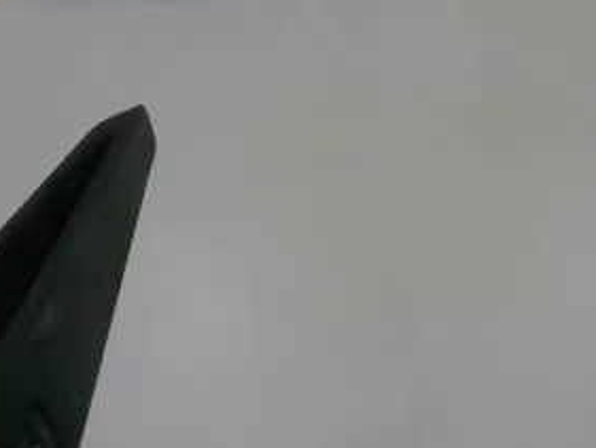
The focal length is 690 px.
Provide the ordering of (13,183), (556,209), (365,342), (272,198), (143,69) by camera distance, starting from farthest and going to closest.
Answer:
(143,69) → (13,183) → (272,198) → (556,209) → (365,342)

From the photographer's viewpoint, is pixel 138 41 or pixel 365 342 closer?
pixel 365 342

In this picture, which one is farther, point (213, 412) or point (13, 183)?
point (13, 183)

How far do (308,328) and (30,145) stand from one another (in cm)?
18.3

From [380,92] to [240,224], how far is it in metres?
0.110

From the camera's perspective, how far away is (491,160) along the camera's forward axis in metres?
0.316

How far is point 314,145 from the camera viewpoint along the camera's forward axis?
337 millimetres

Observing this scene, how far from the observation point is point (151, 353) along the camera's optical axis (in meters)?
0.271

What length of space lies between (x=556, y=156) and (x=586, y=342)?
10.1cm

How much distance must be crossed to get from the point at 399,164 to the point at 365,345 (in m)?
0.097

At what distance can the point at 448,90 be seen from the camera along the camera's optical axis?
354 millimetres

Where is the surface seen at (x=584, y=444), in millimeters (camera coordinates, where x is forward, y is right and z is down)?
(226, 96, 73)

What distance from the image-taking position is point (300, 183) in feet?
1.053

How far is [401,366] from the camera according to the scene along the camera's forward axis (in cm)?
25.4

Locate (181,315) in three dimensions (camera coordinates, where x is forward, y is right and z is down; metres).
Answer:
(0.281, -0.045, 0.035)

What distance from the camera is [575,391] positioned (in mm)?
239

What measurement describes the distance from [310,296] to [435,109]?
127 mm

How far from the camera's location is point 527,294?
0.874ft

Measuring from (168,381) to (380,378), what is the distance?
0.077 metres

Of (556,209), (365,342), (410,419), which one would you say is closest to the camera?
(410,419)

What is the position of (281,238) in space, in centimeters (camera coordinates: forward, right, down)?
(30.0, -0.6, 0.6)

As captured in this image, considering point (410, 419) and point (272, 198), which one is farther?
point (272, 198)

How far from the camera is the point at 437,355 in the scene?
255 millimetres
